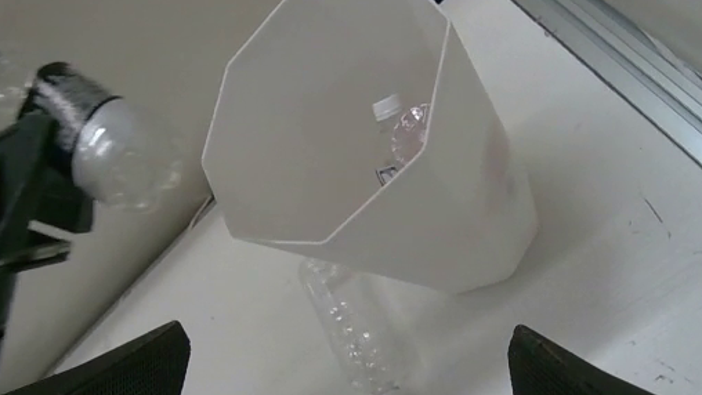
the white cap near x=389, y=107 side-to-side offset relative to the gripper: Right 22 mm.
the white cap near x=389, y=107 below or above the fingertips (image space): Above.
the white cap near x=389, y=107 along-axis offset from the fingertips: 368 mm.
